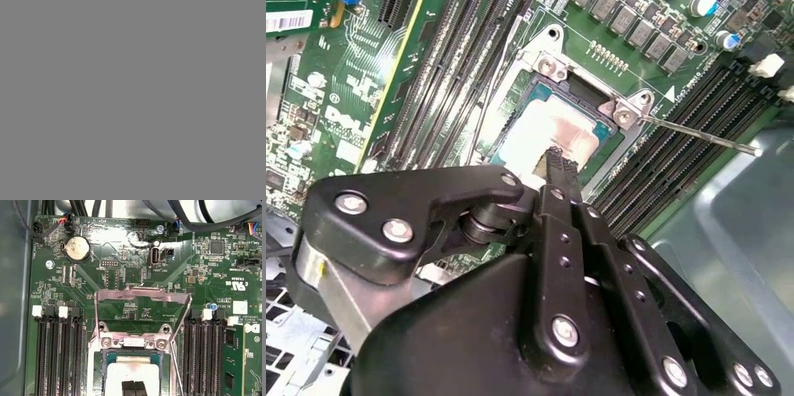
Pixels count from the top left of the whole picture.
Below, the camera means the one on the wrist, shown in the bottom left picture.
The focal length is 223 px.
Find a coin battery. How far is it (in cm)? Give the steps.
Pixel: (77, 249)
Opposite edges: (69, 239), (86, 259)
Apparent size = sqrt((86 - 69)^2 + (259 - 239)^2) = 26 px
Physical size: about 2.3 cm
Distance = focal length * physical size / apparent size = 223 * 2.3 / 26 = 19.7 cm
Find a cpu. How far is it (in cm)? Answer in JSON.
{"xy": [130, 367], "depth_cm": 18.1}
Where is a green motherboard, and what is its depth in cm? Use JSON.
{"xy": [211, 291], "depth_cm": 19.5}
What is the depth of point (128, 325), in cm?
19.1
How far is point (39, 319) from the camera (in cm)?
17.6
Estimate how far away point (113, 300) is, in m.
0.191
